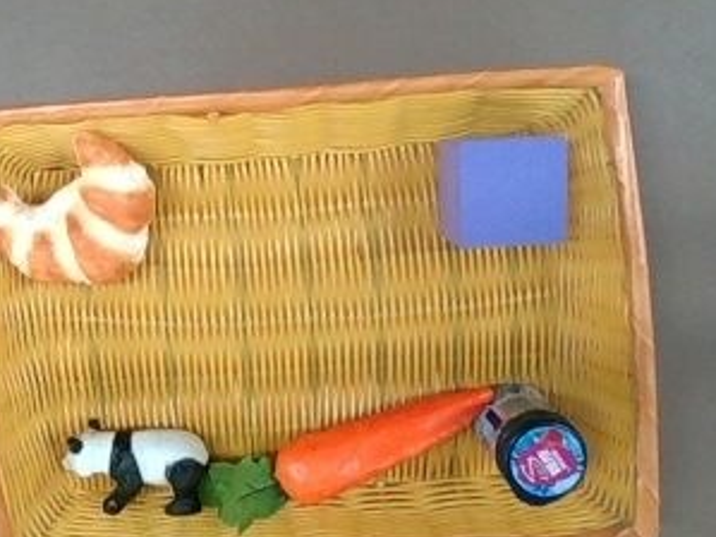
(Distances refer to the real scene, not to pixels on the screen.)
The distance of the spot at column 571, row 164 from the spot at column 271, row 499 is about 0.272 metres.
The distance of the spot at column 468, row 526 from the spot at column 219, row 37 is about 0.338 metres.
The distance of the spot at column 607, row 140 from the spot at column 338, row 468 is about 0.250 metres.
The z-distance from the camera to the spot at column 219, row 37 is 0.576 metres.
In camera coordinates, the spot at column 338, row 468 has a depth of 0.573 metres.
Looking through the camera, the spot at column 607, row 140 is about 0.547 metres away.
